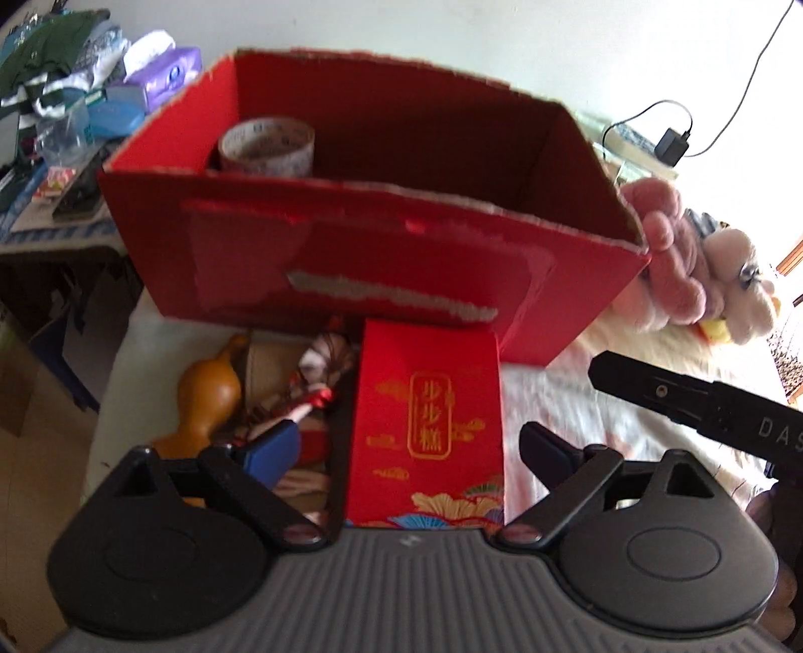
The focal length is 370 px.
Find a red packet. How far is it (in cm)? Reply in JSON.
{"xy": [427, 465], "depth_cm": 17.3}
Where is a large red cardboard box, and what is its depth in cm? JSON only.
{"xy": [452, 214], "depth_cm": 15.1}
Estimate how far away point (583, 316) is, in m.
0.21
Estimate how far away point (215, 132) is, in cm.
24.3
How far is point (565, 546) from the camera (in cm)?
5.5
